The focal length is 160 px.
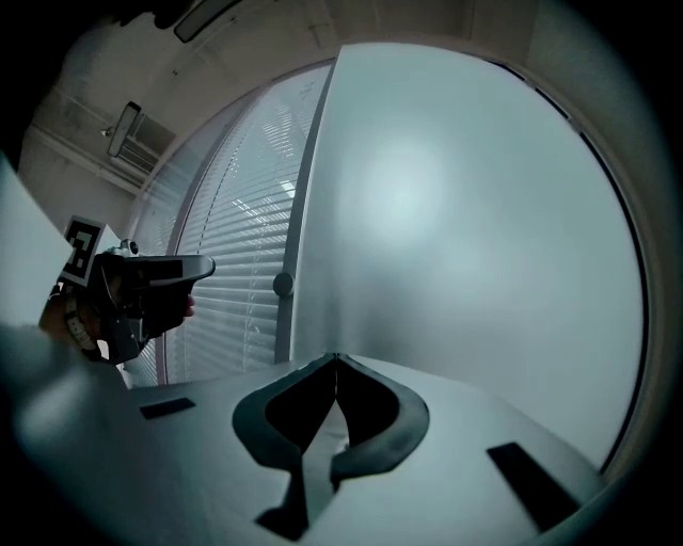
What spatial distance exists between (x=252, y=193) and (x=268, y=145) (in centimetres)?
16.0

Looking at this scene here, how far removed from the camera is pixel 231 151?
1.289 ft

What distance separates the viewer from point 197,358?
0.831 feet

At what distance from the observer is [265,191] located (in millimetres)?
287

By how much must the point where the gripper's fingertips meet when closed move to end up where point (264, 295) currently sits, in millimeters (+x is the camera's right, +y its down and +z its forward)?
(-110, -18, 131)

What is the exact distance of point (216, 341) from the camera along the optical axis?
0.251 m

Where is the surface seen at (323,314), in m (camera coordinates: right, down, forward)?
(-0.018, 0.049, 0.193)

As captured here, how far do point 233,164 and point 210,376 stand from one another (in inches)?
21.23

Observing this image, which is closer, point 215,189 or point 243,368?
point 243,368

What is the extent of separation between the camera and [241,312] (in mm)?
245

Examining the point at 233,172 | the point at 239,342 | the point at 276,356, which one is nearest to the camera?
the point at 276,356

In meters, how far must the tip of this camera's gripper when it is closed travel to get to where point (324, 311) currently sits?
0.087

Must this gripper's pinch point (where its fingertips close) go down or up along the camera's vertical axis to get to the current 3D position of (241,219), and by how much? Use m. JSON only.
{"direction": "up", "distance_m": 0.165}

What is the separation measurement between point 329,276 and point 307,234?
70 mm

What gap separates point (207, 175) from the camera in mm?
382

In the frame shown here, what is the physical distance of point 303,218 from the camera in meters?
0.222

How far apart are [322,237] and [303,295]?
0.273 ft

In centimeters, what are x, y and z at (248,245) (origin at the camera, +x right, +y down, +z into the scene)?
(-16.6, -5.1, 27.0)

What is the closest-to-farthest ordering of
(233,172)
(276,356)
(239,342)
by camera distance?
(276,356) → (239,342) → (233,172)

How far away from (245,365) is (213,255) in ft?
0.777

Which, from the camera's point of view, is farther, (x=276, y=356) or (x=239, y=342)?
(x=239, y=342)

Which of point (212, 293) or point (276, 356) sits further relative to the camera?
point (212, 293)

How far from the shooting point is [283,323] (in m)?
0.199

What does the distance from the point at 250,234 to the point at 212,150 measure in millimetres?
490

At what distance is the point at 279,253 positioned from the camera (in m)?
0.243

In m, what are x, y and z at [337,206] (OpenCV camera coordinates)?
(-0.001, -0.098, 0.223)
